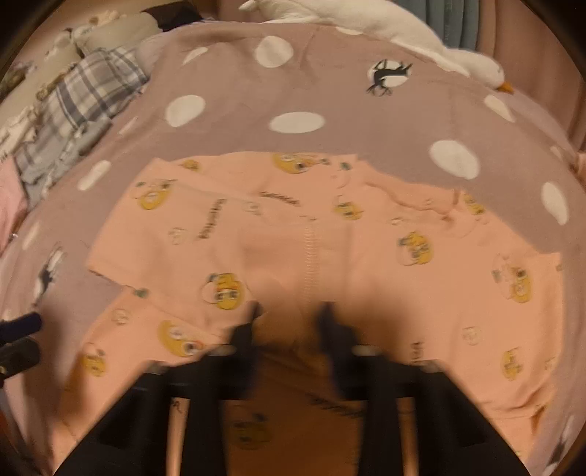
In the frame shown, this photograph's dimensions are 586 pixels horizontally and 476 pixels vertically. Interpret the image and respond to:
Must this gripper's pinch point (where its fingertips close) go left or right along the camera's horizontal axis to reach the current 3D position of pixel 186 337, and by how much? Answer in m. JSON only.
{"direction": "left", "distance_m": 0.057}

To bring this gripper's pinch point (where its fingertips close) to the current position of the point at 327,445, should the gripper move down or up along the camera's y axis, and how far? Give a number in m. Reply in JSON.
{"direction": "down", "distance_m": 0.053}

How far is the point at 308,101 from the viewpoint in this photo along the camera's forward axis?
0.834 feet

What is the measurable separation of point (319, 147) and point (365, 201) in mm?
89

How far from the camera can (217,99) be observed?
27.2 centimetres

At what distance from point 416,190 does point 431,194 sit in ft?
0.045

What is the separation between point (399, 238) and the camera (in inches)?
5.14

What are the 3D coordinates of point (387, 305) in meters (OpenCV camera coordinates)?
(0.050, 0.028, 0.110)

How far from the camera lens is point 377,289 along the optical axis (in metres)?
0.114

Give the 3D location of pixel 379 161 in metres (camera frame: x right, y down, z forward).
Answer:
(0.081, -0.084, 0.186)

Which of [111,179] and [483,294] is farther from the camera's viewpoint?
[111,179]

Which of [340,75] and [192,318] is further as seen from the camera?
[340,75]

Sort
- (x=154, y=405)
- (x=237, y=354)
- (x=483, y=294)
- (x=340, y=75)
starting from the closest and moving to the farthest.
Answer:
(x=154, y=405) → (x=237, y=354) → (x=483, y=294) → (x=340, y=75)

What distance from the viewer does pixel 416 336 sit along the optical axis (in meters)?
0.099

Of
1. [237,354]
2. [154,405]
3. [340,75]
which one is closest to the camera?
[154,405]

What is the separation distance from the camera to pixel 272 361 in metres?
0.098

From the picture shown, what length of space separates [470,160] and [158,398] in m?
0.314

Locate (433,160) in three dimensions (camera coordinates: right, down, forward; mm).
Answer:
(145, -94, 185)

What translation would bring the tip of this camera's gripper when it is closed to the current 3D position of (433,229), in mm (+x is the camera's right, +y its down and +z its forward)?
(95, -52, 3)

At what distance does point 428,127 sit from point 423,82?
97 mm

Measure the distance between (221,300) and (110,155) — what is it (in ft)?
1.143

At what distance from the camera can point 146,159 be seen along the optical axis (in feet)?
0.745

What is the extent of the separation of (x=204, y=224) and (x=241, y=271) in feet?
0.137

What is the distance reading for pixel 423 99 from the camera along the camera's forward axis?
216 millimetres

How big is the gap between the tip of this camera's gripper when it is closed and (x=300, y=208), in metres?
0.069

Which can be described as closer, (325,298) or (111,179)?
(325,298)

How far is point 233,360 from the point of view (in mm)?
73
